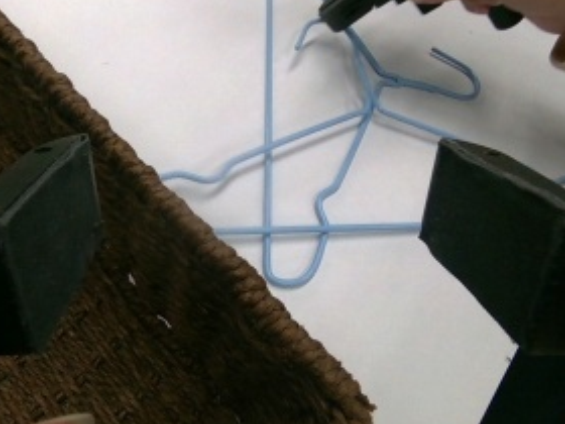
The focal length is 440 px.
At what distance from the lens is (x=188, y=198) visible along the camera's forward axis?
27.5 cm

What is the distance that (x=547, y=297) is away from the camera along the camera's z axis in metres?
0.08

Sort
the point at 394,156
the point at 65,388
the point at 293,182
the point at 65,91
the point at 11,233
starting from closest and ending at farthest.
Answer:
the point at 11,233 < the point at 65,91 < the point at 65,388 < the point at 293,182 < the point at 394,156

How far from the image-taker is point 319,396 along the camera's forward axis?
12.3cm

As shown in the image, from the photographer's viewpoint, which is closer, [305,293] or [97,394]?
[97,394]

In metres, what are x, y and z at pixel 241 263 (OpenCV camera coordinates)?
(-0.012, 0.015, 0.128)

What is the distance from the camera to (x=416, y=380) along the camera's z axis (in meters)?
0.26

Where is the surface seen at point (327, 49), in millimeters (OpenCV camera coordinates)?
(39, -145, 392)

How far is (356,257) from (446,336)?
0.07 metres

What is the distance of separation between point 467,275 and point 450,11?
18.25 inches

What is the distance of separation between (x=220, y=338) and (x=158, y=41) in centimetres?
26.8

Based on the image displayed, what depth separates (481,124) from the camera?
0.39 m

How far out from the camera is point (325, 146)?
331mm

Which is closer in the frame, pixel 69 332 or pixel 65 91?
pixel 65 91

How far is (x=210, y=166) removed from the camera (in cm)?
29.3

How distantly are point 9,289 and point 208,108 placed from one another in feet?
0.88

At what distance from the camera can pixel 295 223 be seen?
0.29m

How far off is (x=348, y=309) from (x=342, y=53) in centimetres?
23.7

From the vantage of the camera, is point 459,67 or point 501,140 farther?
point 459,67

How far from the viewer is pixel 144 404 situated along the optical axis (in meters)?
0.20

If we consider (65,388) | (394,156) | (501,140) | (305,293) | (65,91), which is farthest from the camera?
(501,140)

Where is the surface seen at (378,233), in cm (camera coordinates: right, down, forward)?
(6.3, 1.4, 30.3)

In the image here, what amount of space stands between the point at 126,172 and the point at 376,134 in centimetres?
25.1
